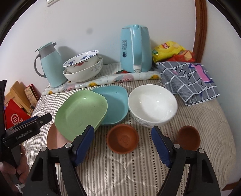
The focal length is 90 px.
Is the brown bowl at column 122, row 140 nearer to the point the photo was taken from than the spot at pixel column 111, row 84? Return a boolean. true
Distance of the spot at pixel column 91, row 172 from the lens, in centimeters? Somewhere near 16.8 cm.
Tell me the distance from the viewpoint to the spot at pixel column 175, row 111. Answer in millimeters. About 184 mm from the camera.
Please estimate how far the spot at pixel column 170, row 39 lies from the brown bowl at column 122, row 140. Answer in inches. I get 21.7 in.
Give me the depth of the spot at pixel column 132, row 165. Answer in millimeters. The depth is 175 mm.
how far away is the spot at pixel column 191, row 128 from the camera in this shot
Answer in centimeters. That's 18.2 cm.
